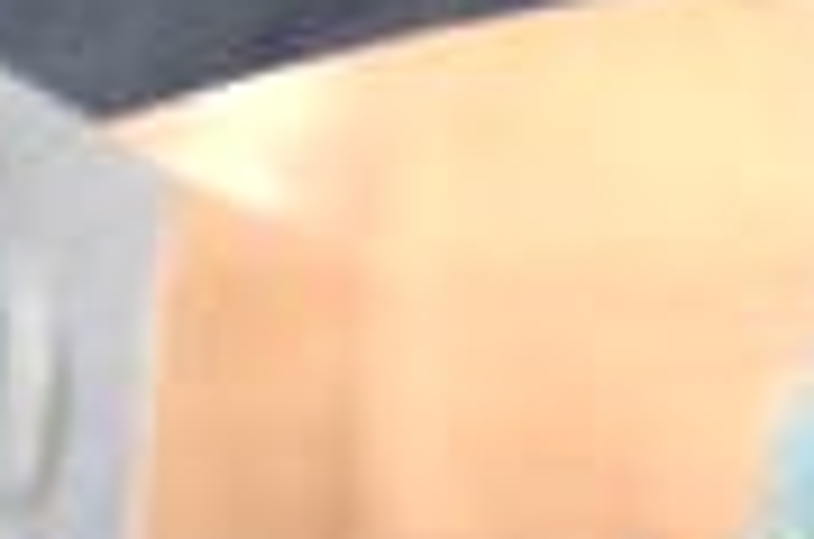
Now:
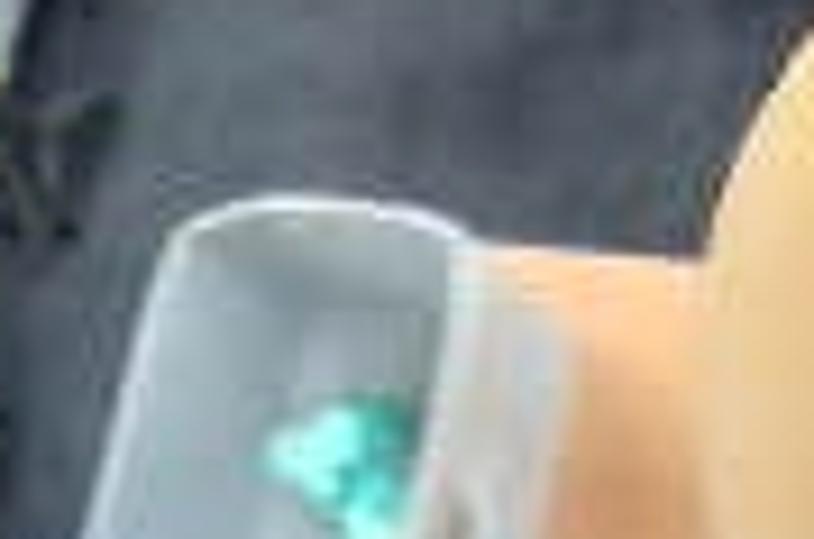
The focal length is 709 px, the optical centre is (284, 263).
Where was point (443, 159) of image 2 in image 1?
hidden
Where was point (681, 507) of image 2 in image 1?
[284, 309]
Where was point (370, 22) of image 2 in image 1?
[140, 31]
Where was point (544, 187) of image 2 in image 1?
hidden
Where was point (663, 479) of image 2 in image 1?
[264, 287]
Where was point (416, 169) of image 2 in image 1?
hidden
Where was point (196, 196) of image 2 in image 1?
out of view
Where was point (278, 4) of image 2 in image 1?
[57, 32]
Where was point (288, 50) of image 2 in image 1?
[68, 73]
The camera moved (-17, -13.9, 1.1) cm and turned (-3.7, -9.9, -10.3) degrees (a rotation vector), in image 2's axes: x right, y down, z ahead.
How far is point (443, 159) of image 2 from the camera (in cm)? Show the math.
Match in image 1: hidden, so can't triangulate
Depth by eye ≈ 151.9 cm
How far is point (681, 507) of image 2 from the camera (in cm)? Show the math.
Match in image 1: (284, 309)
Lens distortion: too large to triangulate
Depth by eye ≈ 37.3 cm
